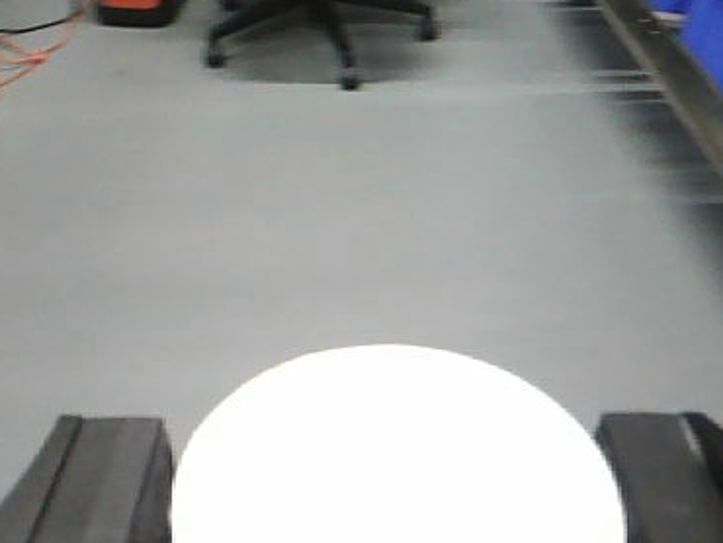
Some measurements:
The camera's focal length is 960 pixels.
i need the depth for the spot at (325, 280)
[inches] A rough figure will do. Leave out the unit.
72

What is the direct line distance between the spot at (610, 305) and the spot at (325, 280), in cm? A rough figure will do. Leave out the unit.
53

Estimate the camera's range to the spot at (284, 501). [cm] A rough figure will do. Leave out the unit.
10

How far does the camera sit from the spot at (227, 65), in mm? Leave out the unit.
2642

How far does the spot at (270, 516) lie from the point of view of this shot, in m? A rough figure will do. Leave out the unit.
0.10

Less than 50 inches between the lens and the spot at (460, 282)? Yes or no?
No

